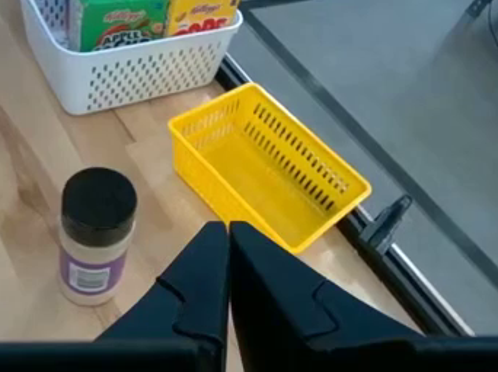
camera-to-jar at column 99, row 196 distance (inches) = 11.0
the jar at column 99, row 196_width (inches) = 1.7
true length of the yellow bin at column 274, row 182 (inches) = 6.4
